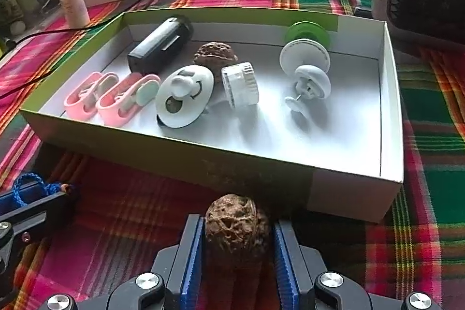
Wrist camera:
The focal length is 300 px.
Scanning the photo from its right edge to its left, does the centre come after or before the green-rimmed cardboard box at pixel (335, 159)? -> After
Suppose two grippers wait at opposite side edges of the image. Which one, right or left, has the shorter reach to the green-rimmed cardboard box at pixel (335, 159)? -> Right
